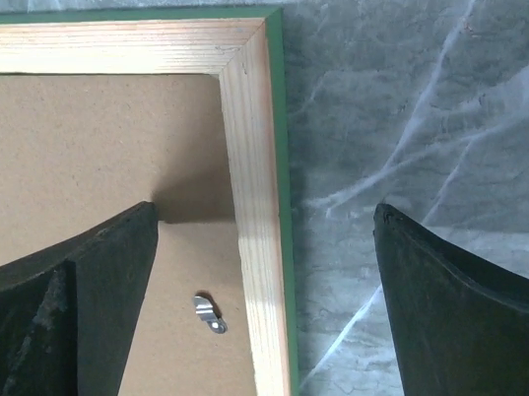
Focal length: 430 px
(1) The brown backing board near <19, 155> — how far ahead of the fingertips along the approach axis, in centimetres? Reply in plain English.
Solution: The approach depth from the fingertips to the brown backing board is about 1.9 cm.
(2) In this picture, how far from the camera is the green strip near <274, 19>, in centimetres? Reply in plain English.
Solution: The depth of the green strip near <274, 19> is 11.9 cm.
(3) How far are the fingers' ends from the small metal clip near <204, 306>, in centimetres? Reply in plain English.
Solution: Measured at the fingertips, my distance to the small metal clip near <204, 306> is 5.4 cm.
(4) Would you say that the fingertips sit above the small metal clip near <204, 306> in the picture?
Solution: Yes.
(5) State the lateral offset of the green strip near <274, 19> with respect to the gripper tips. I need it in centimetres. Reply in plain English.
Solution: Measured sideways from the fingers, the position of the green strip near <274, 19> is 0.4 cm to the right.
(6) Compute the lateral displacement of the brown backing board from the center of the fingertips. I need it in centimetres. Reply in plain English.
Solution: To line the gripper up with the brown backing board, it needs to move 9.0 cm to the left.
